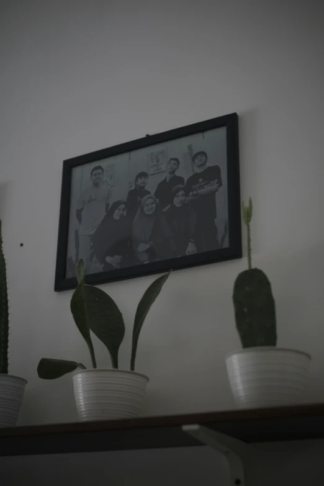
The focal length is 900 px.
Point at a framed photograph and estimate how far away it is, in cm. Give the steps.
Pixel: (151, 204)
Endpoints: (58, 249), (237, 163)
Span in pixels = sqrt((237 - 58)**2 + (249 - 163)**2) = 199 px
True span ~ 37.2 cm
Depth = focal length * true span / span in pixels = 900 * 37.2 / 199 = 168.2 cm
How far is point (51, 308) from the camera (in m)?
1.729
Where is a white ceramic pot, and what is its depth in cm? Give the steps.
Pixel: (267, 376)
Endpoints: (228, 378), (308, 373)
Span in pixels = sqrt((308 - 228)**2 + (378 - 373)**2) = 80 px
True span ~ 11.8 cm
Depth = focal length * true span / span in pixels = 900 * 11.8 / 80 = 132.8 cm
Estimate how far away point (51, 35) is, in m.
2.041
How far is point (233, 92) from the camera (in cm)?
170.2
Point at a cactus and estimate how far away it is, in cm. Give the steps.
Pixel: (254, 300)
Endpoints: (250, 197), (257, 345)
Span in pixels = sqrt((257 - 250)**2 + (345 - 197)**2) = 148 px
True span ~ 22.5 cm
Depth = focal length * true span / span in pixels = 900 * 22.5 / 148 = 136.8 cm
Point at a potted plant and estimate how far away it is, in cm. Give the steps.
Pixel: (259, 343)
Endpoints: (243, 203), (272, 405)
Span in pixels = sqrt((272 - 243)**2 + (405 - 203)**2) = 204 px
True span ~ 30.4 cm
Depth = focal length * true span / span in pixels = 900 * 30.4 / 204 = 134.1 cm
